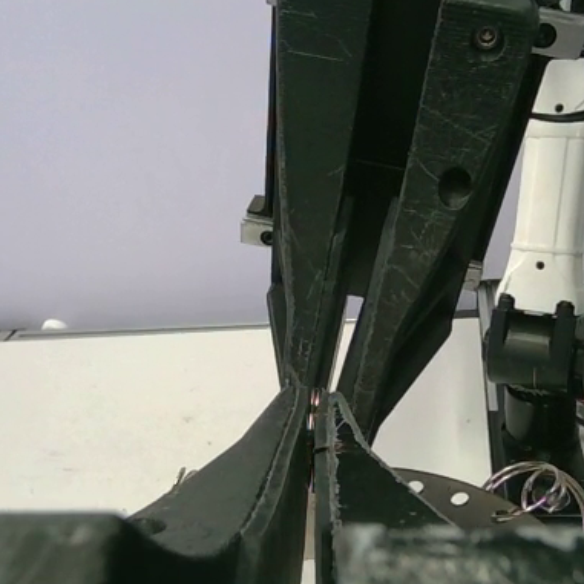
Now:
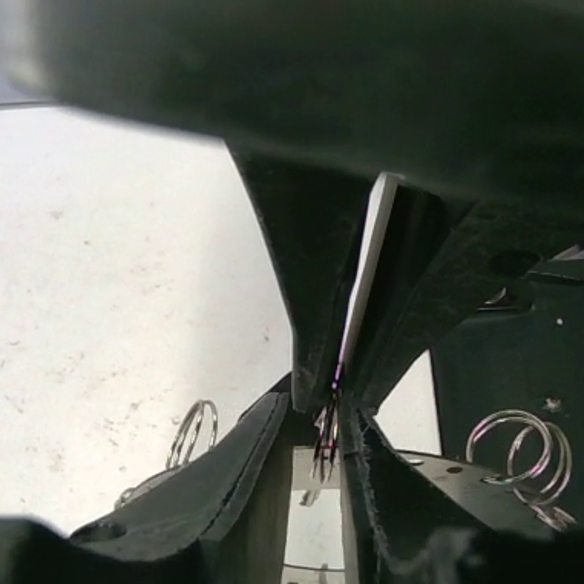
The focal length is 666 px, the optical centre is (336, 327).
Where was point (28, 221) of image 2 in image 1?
[165, 423]
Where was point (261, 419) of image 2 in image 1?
on the gripper
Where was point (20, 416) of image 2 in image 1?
out of view
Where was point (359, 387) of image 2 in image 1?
moved
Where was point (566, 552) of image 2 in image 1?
on the gripper
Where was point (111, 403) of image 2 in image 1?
hidden
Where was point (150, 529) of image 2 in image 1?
on the gripper
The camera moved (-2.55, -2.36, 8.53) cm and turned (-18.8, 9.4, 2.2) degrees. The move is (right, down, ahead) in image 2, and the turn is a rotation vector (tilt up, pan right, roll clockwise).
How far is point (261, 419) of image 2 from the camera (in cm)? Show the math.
Same point in image 1: it moves with the camera, so can't triangulate
Estimated depth ≈ 12.2 cm
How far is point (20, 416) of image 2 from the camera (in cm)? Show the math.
Same point in image 1: out of view, so can't triangulate
Estimated depth ≈ 46.6 cm
